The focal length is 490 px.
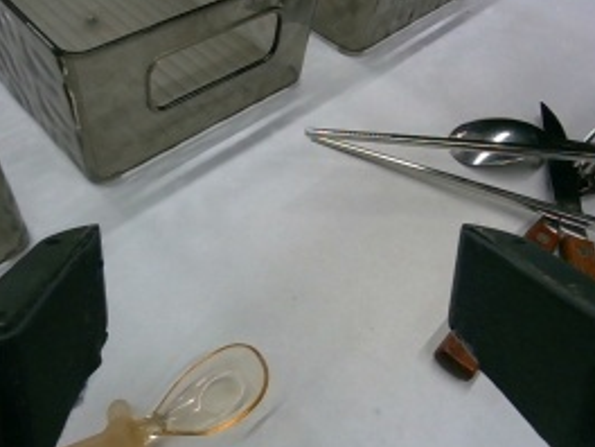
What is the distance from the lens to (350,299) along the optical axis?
0.222m

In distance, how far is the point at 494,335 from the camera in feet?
0.299

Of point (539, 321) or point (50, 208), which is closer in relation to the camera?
point (539, 321)

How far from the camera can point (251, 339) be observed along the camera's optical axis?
202 millimetres

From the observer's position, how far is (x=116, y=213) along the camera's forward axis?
22.8 centimetres

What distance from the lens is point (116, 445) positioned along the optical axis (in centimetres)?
16.2

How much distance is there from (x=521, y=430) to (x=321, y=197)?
132 mm

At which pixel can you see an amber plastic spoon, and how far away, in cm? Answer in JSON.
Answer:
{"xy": [215, 391], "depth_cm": 18.7}

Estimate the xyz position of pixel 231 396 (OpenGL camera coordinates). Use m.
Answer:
(-0.026, -0.066, -0.187)

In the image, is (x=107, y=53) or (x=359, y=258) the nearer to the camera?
(x=107, y=53)

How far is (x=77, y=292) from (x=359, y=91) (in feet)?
0.870

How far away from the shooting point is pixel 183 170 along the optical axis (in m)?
0.252

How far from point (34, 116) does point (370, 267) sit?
0.194 meters

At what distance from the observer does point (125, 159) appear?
0.770 feet

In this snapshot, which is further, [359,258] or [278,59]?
[278,59]

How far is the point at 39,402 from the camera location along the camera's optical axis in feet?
0.216

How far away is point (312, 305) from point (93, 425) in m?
0.100

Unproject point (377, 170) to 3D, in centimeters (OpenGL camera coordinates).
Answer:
(4.3, 2.9, -27.5)
